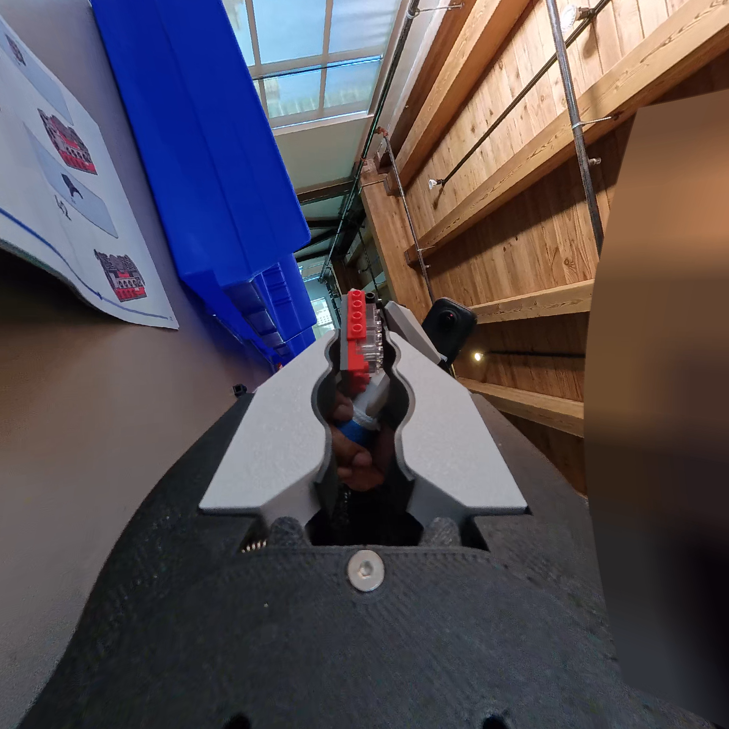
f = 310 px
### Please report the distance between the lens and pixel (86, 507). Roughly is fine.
Approximately 9 centimeters

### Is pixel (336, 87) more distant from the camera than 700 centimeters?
No

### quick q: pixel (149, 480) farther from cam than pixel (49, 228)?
Yes

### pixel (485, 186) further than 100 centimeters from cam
Yes

